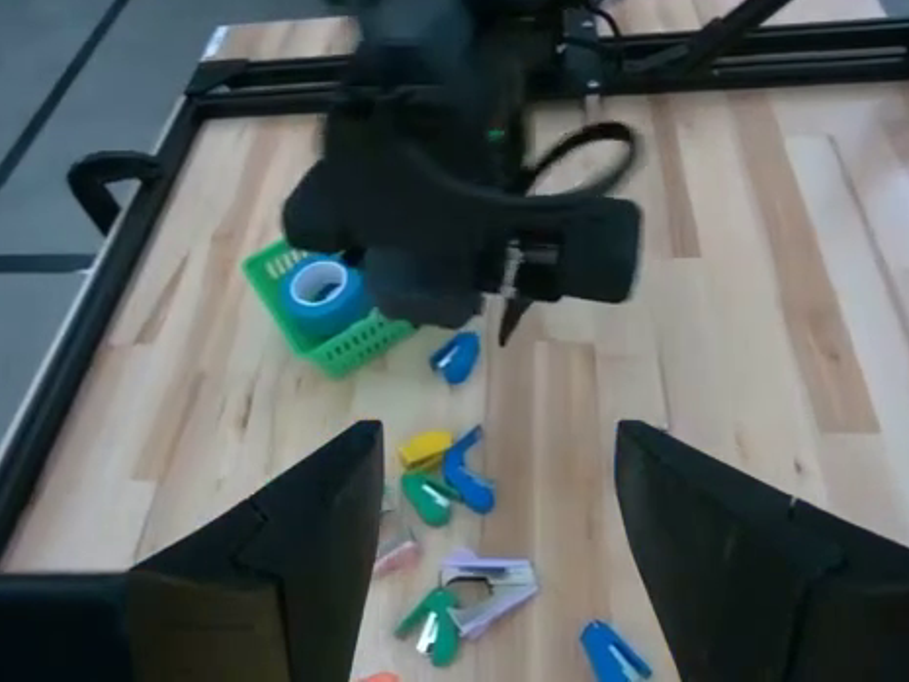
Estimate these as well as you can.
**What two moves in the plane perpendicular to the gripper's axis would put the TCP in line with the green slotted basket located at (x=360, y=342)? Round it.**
7 cm to the left, then 10 cm down

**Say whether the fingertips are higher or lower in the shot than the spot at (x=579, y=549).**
higher

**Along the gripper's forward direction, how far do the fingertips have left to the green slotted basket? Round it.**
33 cm

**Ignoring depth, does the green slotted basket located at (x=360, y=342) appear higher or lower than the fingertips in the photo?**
higher

